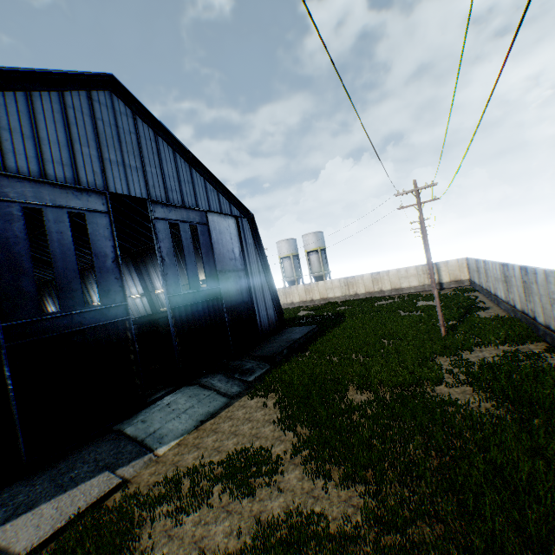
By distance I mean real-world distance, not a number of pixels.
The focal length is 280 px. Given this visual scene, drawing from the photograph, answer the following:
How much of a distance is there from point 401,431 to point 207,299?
43.1 feet

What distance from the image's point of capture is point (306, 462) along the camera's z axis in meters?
8.23

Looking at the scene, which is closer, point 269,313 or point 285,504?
point 285,504

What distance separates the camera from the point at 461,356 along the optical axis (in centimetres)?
1371

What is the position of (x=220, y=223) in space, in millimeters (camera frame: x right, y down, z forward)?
(-4298, -4102, 21000)

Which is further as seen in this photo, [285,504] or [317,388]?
[317,388]

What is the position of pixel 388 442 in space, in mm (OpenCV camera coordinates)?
(3300, 4893, 8219)

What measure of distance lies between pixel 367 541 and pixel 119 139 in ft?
61.0

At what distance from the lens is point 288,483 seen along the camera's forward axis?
764 centimetres

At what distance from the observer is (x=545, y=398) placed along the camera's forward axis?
8555 millimetres

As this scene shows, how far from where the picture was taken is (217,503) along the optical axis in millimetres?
7398

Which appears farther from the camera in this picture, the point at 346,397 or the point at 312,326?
the point at 312,326

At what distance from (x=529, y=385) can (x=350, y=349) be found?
9.21 metres

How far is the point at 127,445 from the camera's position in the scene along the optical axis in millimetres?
10516

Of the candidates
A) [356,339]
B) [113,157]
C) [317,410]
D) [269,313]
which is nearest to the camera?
[317,410]

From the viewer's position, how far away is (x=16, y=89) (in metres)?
10.9

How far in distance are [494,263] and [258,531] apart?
76.2 feet

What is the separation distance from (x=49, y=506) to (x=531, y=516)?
1175cm

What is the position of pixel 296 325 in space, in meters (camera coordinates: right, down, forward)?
(1.92, 4.96, 28.62)

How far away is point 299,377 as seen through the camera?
1416 cm

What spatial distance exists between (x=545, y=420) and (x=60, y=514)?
1367cm

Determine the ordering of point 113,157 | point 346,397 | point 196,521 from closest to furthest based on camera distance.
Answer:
point 196,521
point 346,397
point 113,157

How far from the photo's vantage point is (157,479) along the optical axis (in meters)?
8.82
